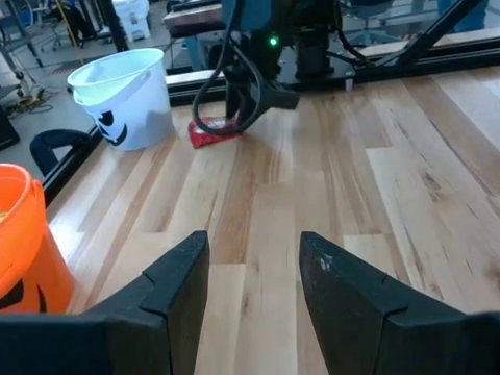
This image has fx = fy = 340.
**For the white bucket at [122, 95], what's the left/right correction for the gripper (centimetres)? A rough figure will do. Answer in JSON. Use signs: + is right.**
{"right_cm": -15}

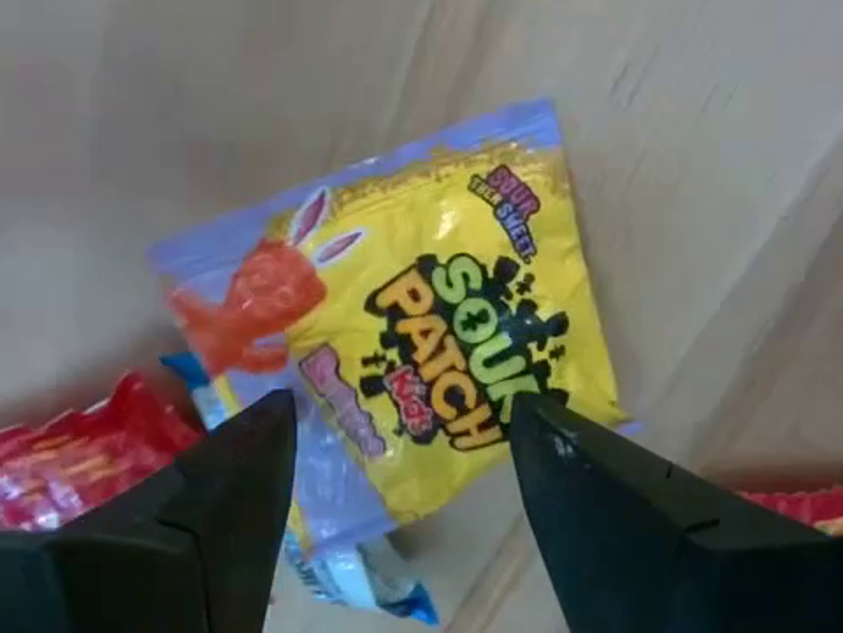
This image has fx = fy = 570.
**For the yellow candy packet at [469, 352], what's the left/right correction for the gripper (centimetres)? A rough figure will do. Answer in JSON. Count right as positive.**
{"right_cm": 1}

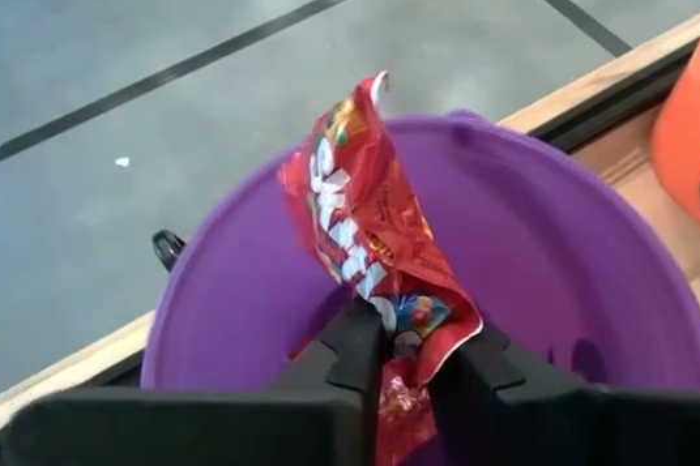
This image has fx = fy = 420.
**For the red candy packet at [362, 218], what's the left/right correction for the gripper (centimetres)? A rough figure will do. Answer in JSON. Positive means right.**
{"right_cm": -1}

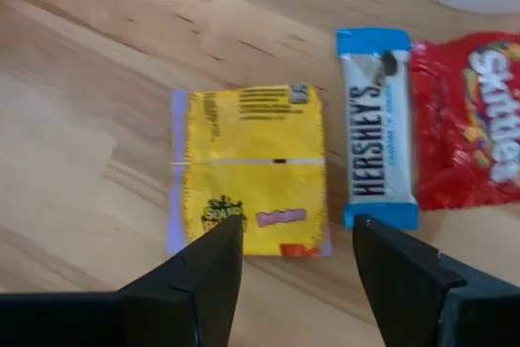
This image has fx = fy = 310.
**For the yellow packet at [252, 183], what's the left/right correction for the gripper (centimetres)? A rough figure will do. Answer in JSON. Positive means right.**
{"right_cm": -2}

